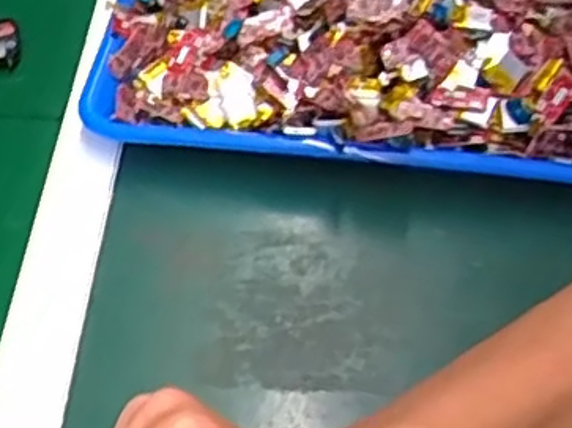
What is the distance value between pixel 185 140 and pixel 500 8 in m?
0.193

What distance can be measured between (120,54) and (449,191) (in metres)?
0.215

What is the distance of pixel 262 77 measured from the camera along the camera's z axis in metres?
0.538

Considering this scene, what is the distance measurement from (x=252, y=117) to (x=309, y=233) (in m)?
0.075

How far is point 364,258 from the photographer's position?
0.502 meters

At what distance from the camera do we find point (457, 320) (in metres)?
0.481

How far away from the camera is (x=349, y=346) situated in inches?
18.29

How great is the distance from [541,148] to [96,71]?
26.2cm

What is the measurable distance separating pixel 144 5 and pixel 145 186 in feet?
0.446

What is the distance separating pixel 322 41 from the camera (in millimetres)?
535

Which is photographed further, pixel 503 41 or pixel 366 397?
pixel 503 41

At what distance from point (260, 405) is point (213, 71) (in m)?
0.205

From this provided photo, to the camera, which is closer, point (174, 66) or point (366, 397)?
point (366, 397)

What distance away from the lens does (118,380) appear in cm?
44.0

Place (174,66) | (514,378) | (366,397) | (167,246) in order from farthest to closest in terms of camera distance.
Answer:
(174,66) > (167,246) > (366,397) > (514,378)

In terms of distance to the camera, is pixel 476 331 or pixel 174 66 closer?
pixel 476 331

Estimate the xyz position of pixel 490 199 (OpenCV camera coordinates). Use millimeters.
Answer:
(112, -8, 516)

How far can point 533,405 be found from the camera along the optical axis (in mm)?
383

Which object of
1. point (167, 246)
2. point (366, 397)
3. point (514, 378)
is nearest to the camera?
point (514, 378)

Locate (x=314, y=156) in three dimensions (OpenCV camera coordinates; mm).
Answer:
(15, -33, 517)

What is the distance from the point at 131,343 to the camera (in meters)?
0.454

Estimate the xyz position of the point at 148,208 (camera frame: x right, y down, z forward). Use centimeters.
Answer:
(-7.7, -0.3, 50.5)

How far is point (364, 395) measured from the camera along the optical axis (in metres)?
0.447
